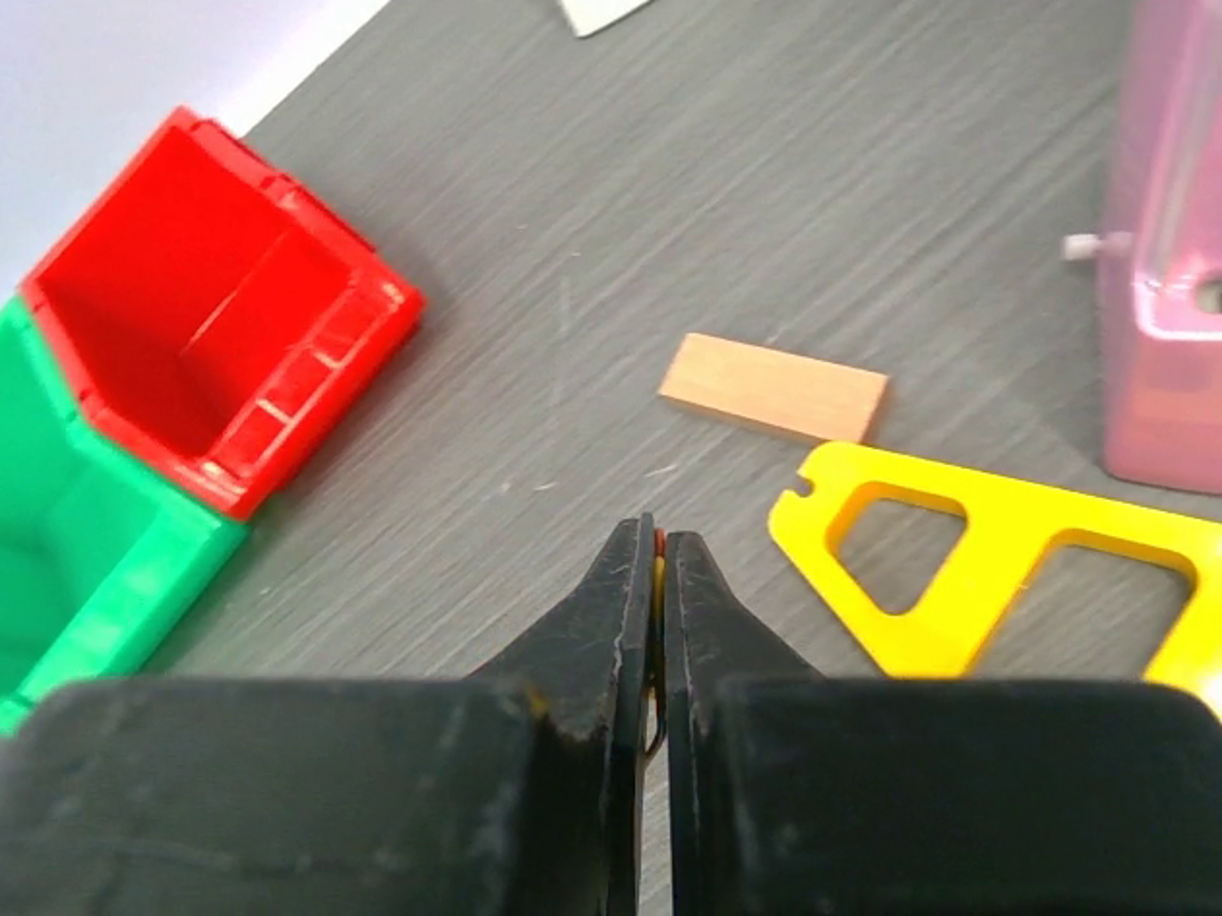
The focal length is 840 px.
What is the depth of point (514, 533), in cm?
31.3
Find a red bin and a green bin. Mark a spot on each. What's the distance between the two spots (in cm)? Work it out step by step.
Red bin: at (221, 310), depth ≈ 45.5 cm
Green bin: at (45, 556), depth ≈ 43.4 cm
Offset across the image ≈ 15.5 cm
Depth offset = 45.5 − 43.4 = 2.1 cm
Distance = √(offset across the image² + depth offset²) = √(15.5² + 2.1²) = 15.6 cm
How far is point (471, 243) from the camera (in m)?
0.390
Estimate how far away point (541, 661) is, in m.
0.087
